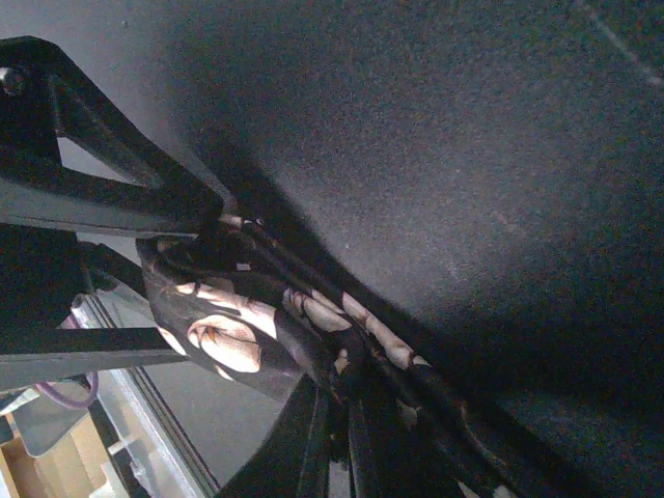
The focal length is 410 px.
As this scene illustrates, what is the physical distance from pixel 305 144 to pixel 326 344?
0.137 ft

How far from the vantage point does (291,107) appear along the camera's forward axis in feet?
0.276

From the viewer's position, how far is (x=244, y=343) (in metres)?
0.093

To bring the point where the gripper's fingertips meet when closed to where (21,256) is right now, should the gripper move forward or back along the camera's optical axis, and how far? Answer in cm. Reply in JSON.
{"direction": "forward", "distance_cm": 3.2}

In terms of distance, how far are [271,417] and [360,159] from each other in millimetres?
122

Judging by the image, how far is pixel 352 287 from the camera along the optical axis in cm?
9.0

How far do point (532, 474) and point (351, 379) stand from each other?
0.109 feet

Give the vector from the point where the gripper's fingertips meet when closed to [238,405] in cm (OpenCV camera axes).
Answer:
(-4.4, 3.8, 9.1)

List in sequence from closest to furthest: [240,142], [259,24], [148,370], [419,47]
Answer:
[419,47] < [259,24] < [240,142] < [148,370]

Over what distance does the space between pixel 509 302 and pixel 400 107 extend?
3.5 centimetres

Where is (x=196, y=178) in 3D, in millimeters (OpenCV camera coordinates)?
(-36, -19, 111)

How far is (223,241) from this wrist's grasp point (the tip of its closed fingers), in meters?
0.047

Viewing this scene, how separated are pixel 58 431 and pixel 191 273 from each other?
82.75 inches

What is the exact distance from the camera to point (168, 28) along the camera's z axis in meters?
0.107

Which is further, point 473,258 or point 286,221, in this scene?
point 286,221

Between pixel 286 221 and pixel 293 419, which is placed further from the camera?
pixel 286 221

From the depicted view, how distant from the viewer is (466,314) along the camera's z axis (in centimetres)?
7.0

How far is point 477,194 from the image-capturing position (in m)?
0.061

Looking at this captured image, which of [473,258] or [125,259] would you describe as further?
[125,259]

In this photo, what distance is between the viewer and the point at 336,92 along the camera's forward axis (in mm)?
74

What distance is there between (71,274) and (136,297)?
2.6 cm

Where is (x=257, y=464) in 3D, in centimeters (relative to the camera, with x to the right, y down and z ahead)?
(-1.0, 2.9, 5.5)

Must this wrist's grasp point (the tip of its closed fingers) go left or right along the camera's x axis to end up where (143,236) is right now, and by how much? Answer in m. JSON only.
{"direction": "left", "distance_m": 0.048}

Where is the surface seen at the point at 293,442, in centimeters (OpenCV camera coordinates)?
(-0.5, 2.9, 6.0)

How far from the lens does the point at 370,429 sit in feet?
0.216

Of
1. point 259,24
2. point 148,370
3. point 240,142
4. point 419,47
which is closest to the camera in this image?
point 419,47

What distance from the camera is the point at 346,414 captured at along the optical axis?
0.253 feet
